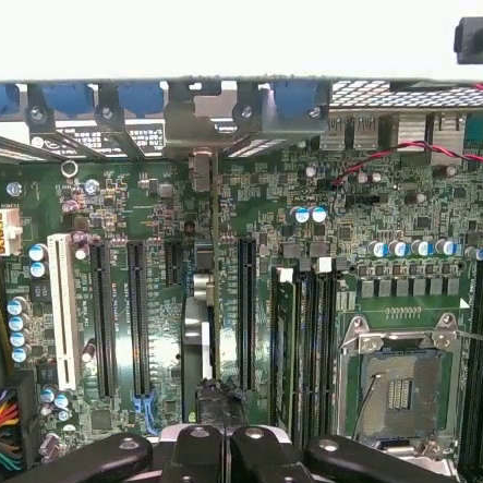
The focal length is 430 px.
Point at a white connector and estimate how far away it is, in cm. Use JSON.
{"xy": [60, 255], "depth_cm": 22.5}
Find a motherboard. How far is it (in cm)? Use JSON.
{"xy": [351, 277], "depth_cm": 24.9}
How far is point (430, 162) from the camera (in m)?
0.213
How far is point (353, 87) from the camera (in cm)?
15.9
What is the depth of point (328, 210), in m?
0.242
